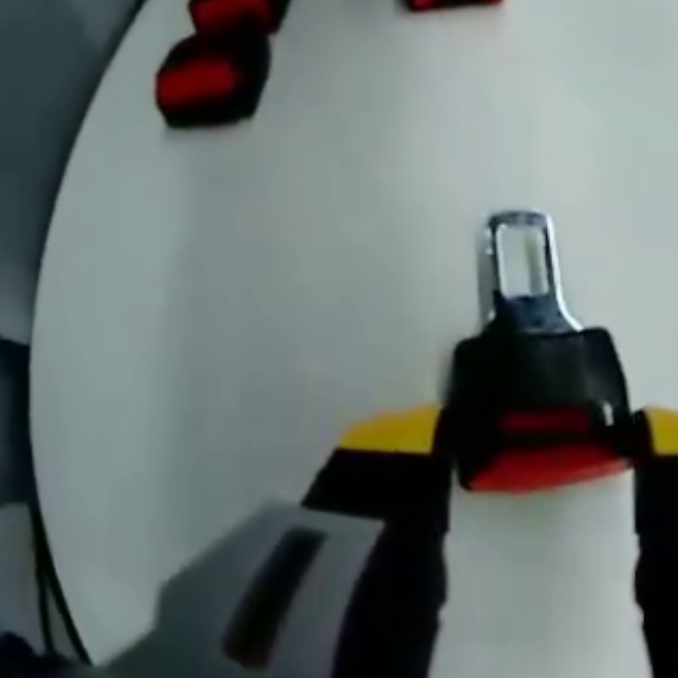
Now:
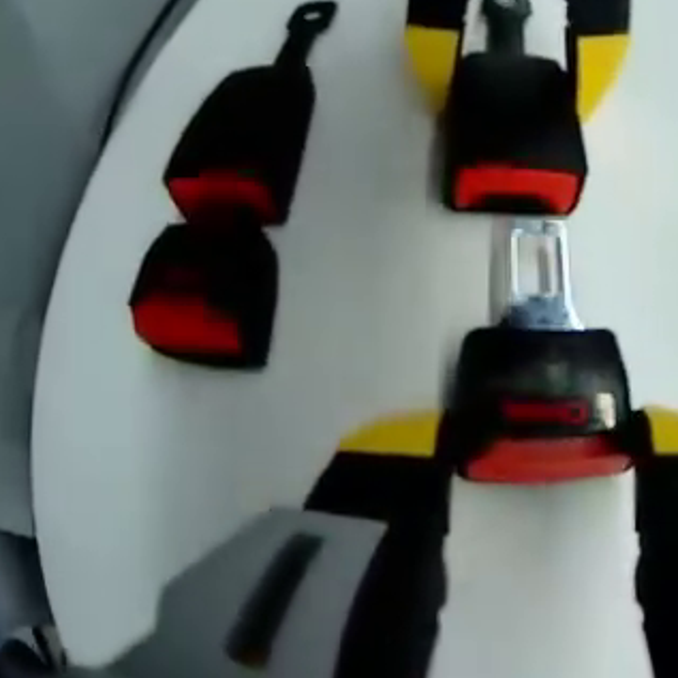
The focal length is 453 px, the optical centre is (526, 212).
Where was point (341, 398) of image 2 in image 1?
[312, 139]
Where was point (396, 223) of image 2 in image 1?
[364, 26]
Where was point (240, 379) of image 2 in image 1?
[234, 141]
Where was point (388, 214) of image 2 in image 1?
[357, 22]
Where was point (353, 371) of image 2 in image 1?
[324, 119]
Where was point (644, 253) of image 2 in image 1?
[559, 38]
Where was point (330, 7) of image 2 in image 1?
out of view
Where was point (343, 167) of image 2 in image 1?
out of view
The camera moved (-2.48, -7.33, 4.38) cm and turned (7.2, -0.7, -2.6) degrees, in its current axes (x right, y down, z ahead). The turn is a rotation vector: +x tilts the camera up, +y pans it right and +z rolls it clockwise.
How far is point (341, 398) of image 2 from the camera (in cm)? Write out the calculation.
Match in image 1: (312, 139)
Lens distortion: too large to triangulate
Depth by eye ≈ 13.0 cm
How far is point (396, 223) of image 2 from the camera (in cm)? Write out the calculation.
Match in image 1: (364, 26)
Lens distortion: too large to triangulate
Depth by eye ≈ 16.7 cm
